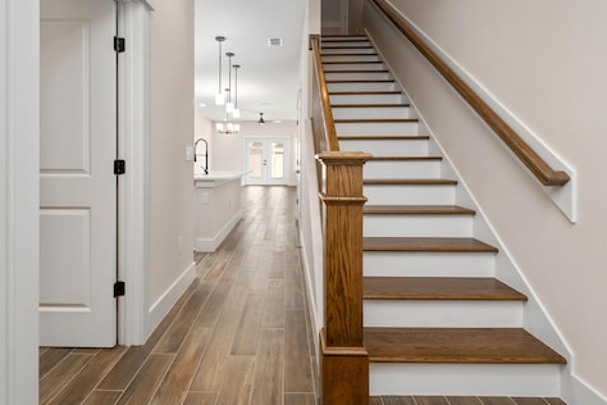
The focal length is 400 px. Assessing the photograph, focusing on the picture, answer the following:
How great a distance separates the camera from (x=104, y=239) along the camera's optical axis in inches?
89.5

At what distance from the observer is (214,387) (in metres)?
1.94

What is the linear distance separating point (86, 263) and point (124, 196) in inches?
17.7

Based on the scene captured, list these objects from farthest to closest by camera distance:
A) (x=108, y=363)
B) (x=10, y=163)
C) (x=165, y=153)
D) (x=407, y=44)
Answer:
(x=407, y=44) → (x=165, y=153) → (x=108, y=363) → (x=10, y=163)

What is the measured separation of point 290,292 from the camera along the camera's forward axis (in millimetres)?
3323

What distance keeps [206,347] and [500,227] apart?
1.85m

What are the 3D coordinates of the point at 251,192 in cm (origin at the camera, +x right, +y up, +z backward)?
(-168, 32, -1263)

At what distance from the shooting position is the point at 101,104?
86.9 inches

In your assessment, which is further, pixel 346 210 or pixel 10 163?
pixel 346 210

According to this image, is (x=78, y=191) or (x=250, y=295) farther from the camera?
(x=250, y=295)

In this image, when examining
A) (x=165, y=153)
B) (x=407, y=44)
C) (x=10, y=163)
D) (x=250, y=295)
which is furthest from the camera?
(x=407, y=44)

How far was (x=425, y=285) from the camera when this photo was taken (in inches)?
88.7

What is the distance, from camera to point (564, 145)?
6.09 ft

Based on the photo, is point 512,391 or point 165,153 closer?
point 512,391

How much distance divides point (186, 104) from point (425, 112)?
2068 mm

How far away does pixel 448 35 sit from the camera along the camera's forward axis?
3005 millimetres

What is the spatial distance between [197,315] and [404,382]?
151cm

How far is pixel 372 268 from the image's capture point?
7.87ft

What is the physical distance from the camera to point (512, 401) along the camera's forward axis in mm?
1881

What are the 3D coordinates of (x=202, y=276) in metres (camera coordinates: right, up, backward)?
(-0.95, -0.69, -3.75)

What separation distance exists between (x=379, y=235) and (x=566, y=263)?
105 cm

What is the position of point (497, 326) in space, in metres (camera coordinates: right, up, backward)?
(1.00, -0.63, -2.16)

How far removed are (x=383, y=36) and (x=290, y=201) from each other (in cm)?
577
